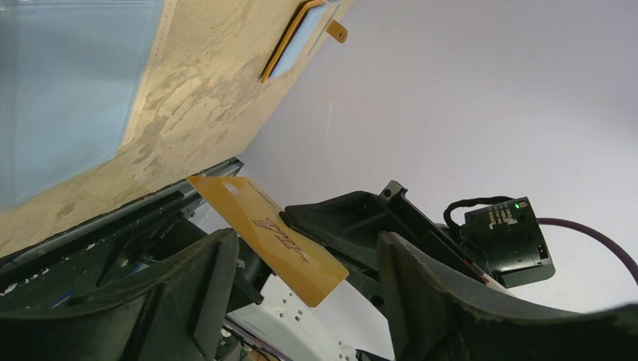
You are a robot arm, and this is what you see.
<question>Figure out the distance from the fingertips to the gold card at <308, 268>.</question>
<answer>About 17 millimetres.</answer>
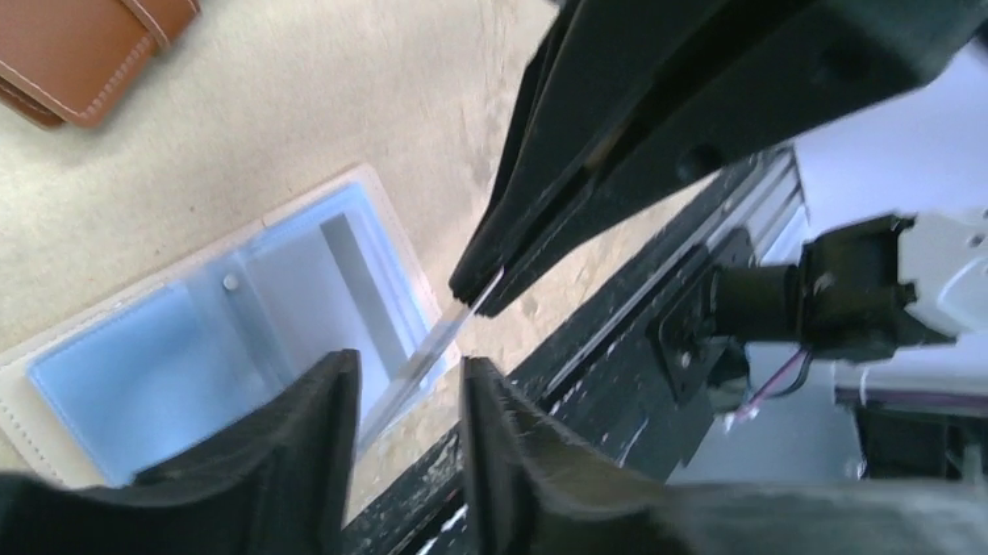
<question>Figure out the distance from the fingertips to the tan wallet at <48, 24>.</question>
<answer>About 140 millimetres.</answer>
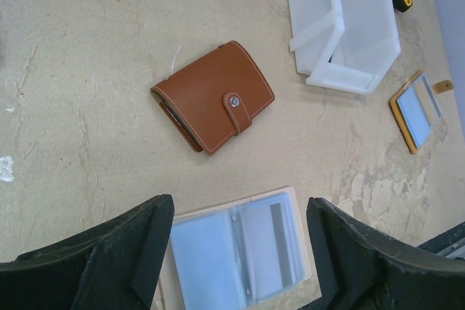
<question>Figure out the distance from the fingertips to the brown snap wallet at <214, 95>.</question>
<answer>About 141 millimetres.</answer>
